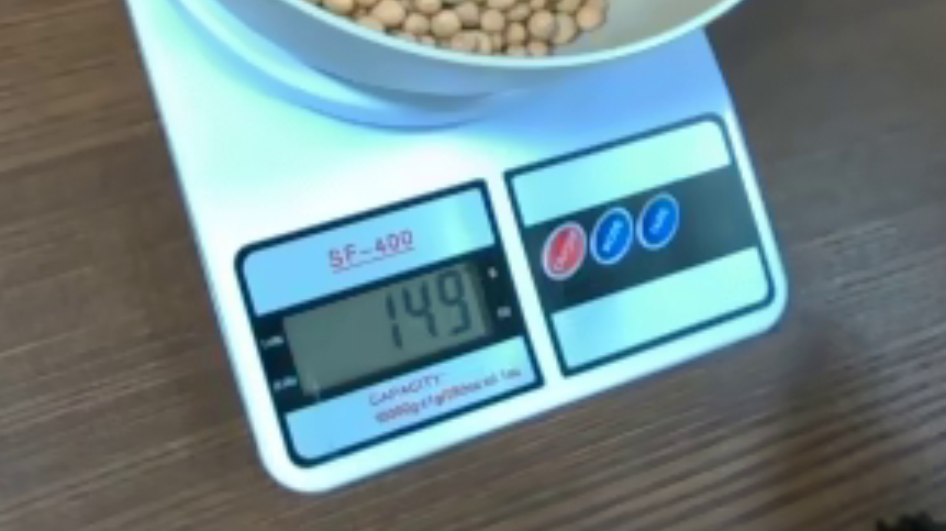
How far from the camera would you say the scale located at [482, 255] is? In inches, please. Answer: 10.8
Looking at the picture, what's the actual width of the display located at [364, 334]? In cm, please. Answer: 2.0
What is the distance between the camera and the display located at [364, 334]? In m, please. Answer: 0.265
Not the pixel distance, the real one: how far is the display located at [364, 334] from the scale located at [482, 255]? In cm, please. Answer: 3.7
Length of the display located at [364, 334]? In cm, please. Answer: 4.9
